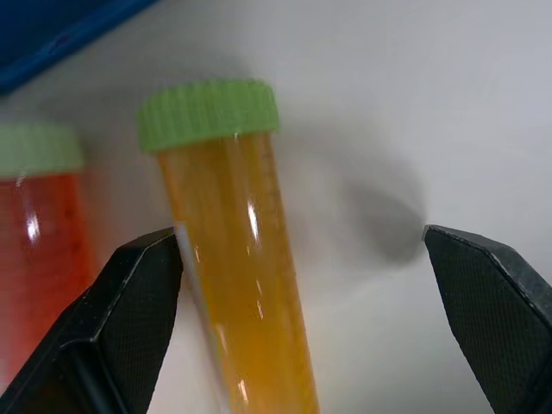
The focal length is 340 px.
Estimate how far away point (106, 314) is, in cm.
5.9
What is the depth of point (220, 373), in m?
0.09
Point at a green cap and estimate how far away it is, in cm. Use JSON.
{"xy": [185, 114], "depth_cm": 7.7}
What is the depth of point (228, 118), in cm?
7.8
